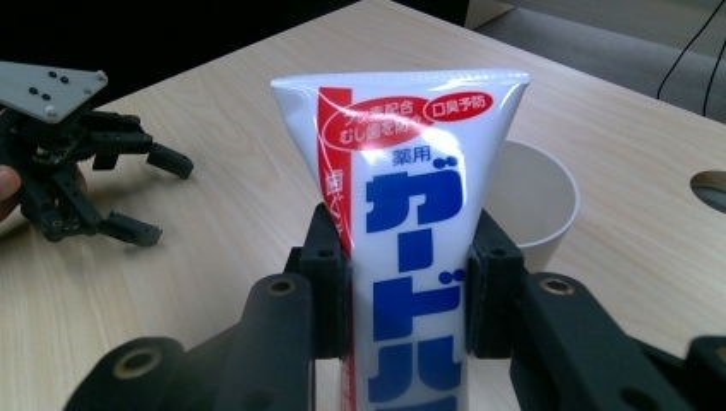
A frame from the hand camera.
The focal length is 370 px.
- What's the camera depth reading for the mug at (529, 206)? (in metres) Round it. Leave out the unit.
= 0.22
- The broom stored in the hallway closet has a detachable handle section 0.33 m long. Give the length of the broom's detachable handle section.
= 0.33 m
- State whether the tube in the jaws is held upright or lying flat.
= Held upright
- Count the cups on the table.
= One
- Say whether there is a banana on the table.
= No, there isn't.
